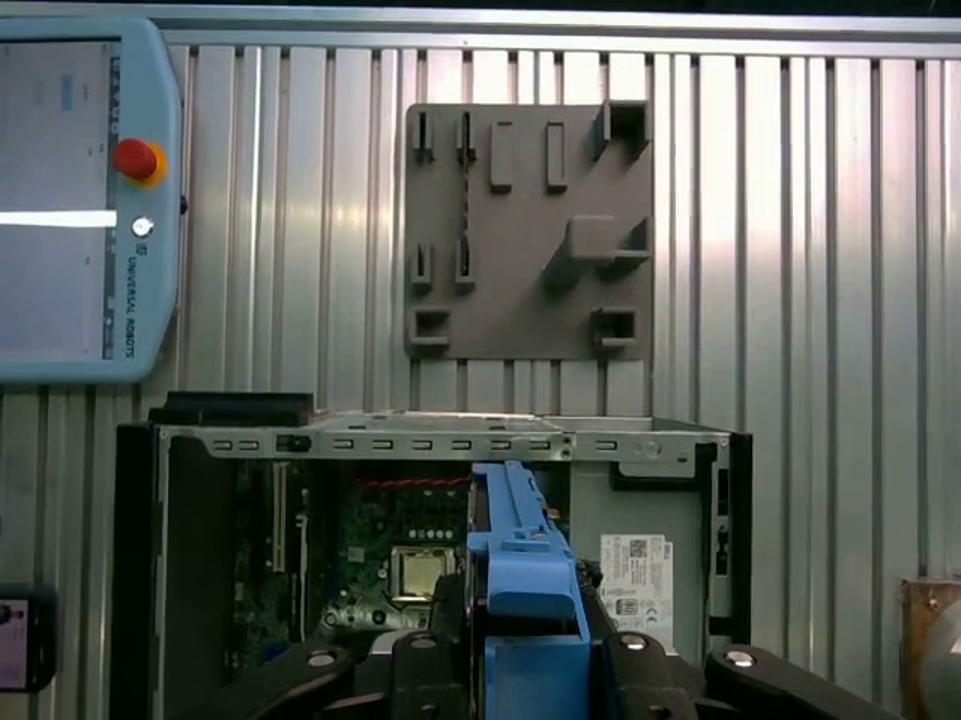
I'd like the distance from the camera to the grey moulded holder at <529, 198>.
498 millimetres
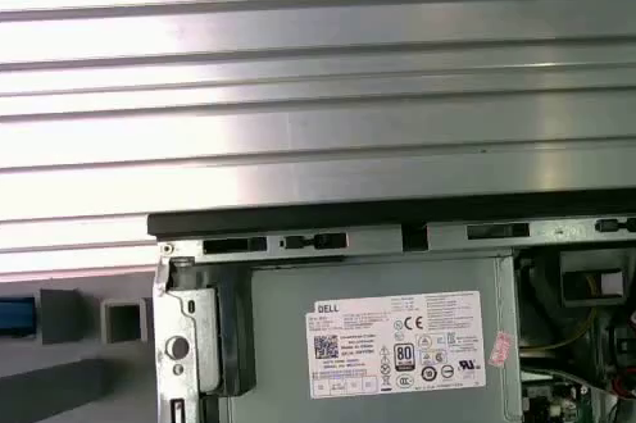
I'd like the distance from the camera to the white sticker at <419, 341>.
224 millimetres
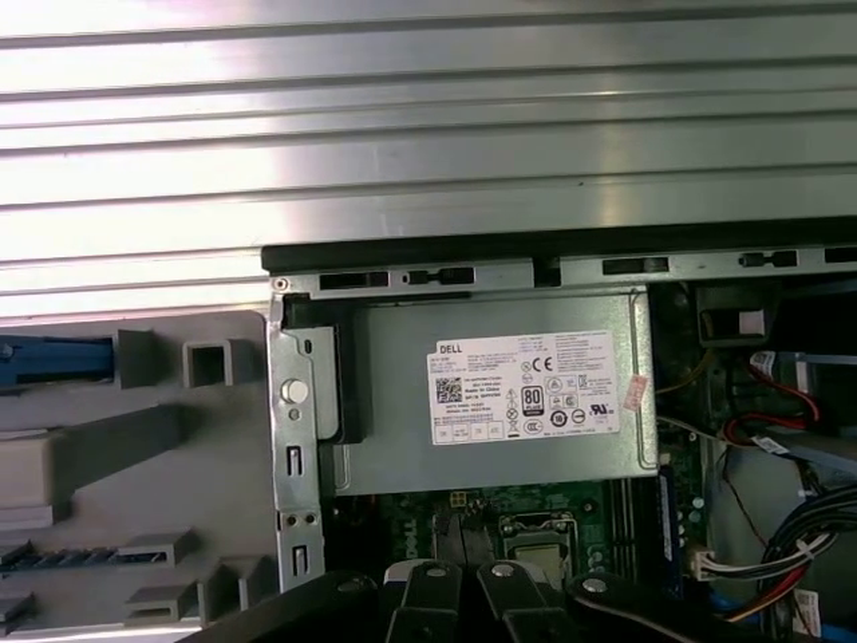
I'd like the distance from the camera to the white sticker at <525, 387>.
218 millimetres
